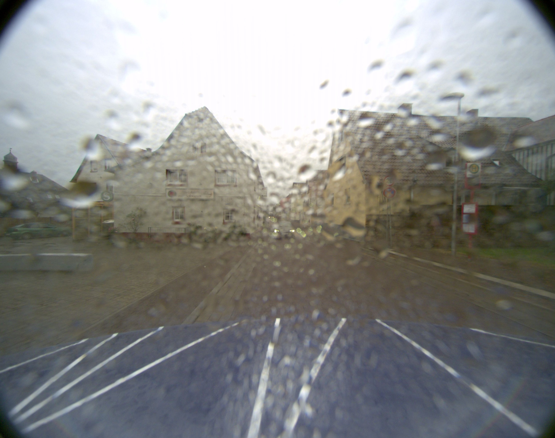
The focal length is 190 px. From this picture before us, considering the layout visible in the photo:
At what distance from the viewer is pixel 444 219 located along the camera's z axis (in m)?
9.66

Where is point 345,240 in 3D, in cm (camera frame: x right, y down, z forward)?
(510, 144, 1476)

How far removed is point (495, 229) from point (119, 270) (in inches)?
627

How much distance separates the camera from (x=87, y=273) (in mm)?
5500

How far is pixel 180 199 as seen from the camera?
14189 mm

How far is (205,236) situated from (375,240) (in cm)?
1141

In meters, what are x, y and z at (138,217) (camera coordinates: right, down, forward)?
(-10.25, -0.28, 14.22)

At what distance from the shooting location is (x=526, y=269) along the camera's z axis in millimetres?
6037

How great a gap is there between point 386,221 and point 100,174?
28767 mm

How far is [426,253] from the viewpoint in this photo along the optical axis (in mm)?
9211

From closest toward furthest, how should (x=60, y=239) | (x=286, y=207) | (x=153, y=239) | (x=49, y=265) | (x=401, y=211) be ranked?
(x=49, y=265), (x=401, y=211), (x=153, y=239), (x=60, y=239), (x=286, y=207)

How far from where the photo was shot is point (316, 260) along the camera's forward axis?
8214 mm

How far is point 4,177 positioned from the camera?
3090 cm

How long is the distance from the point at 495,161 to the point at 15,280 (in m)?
24.1

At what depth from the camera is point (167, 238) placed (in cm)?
1495

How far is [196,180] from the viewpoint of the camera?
1440 centimetres

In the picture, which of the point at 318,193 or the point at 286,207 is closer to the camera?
the point at 318,193

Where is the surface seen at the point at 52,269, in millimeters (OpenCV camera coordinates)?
(-6205, 1331, 5351)

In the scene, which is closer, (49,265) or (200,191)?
(49,265)

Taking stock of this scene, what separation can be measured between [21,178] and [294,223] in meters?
51.7

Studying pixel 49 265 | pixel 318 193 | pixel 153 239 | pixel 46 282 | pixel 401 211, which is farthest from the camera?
pixel 318 193

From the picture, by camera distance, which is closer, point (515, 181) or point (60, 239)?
point (515, 181)

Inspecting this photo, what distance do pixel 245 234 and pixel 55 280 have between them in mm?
9771
